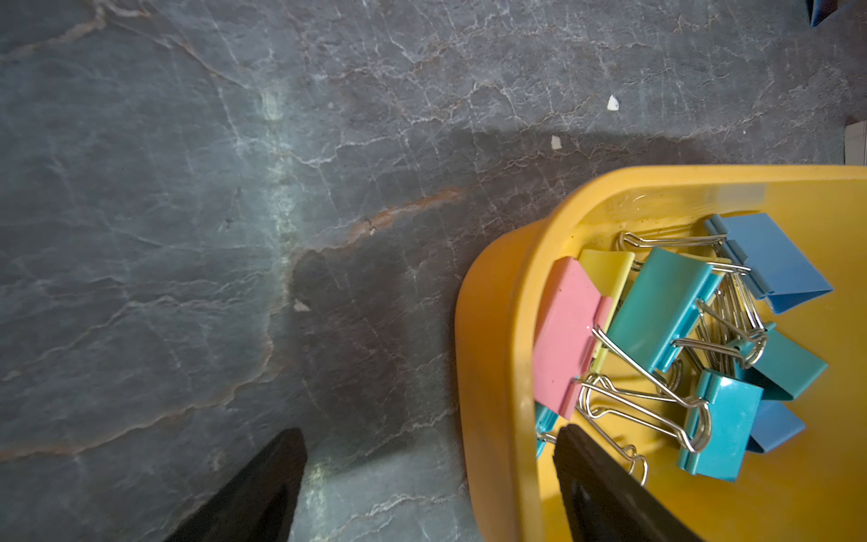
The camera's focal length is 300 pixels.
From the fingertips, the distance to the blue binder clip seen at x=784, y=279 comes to 196 millimetres.
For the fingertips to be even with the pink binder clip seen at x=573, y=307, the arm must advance 39 millimetres.
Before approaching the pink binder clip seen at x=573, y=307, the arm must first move 57 millimetres right and 20 millimetres up.
